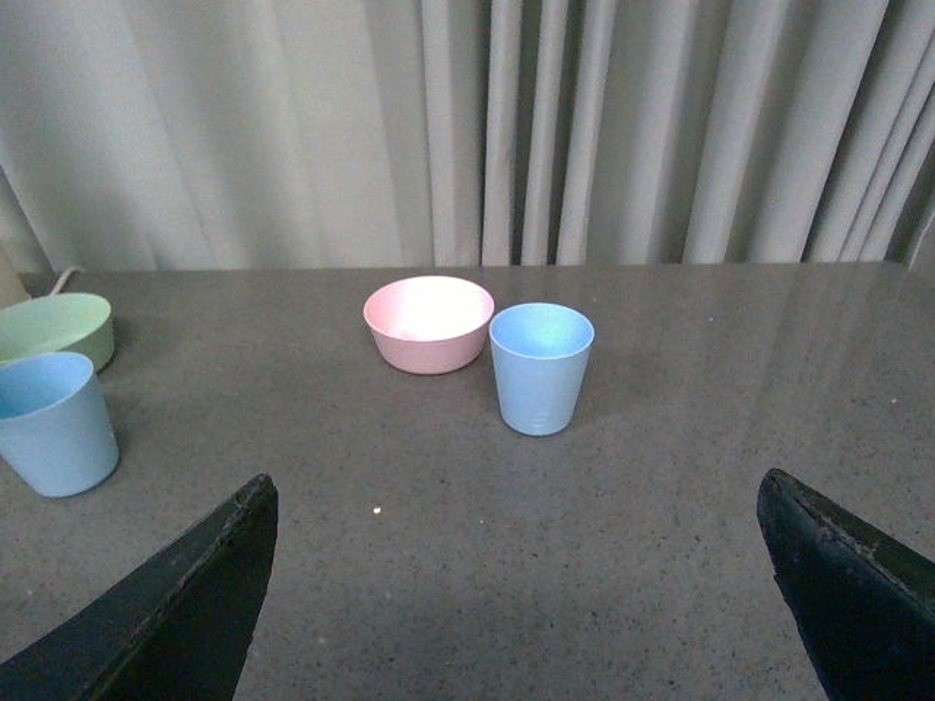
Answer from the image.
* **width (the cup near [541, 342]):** 66 millimeters.
